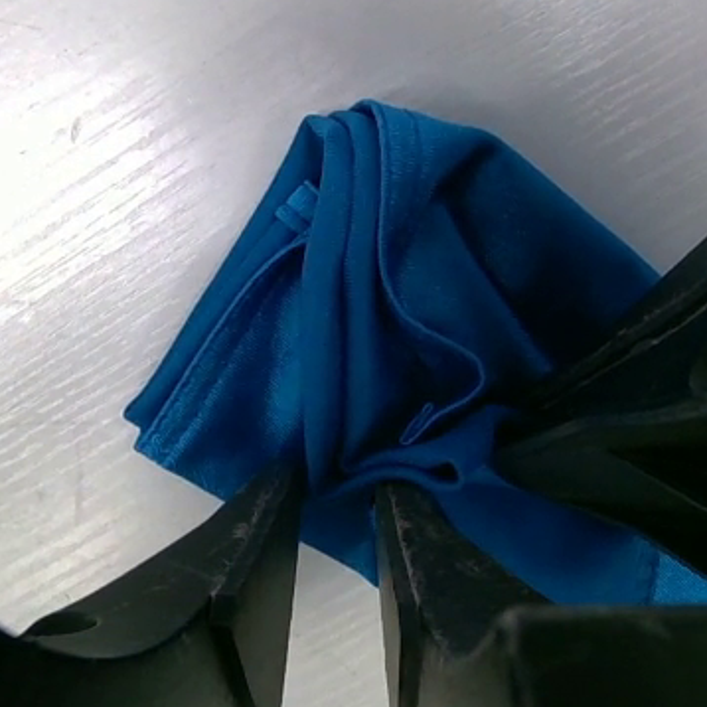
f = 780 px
[request] how far is the napkin at (380,303) off the gripper centerline, left or right, in millimeters?
[reply] right by 9
